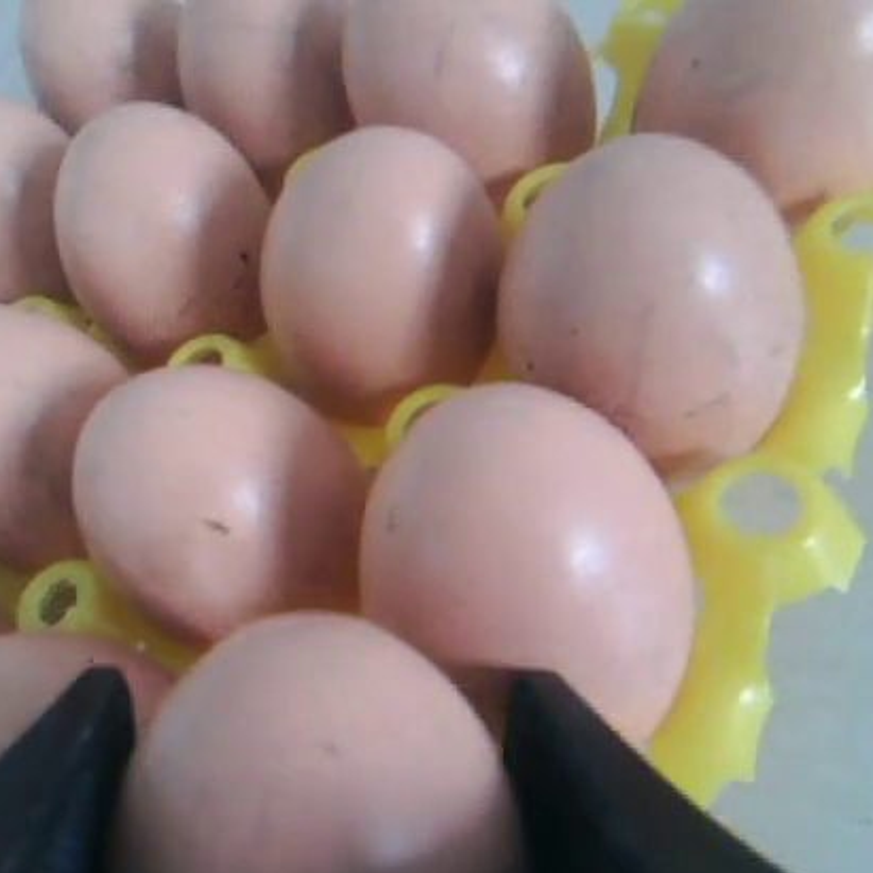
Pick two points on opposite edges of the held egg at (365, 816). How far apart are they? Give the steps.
True span ≈ 3.7 cm
Edges: (120, 816), (515, 816)
Span in the image = 515 - 120 = 395 px
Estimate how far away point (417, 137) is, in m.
0.17
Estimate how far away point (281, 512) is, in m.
0.15
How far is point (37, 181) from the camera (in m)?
0.22
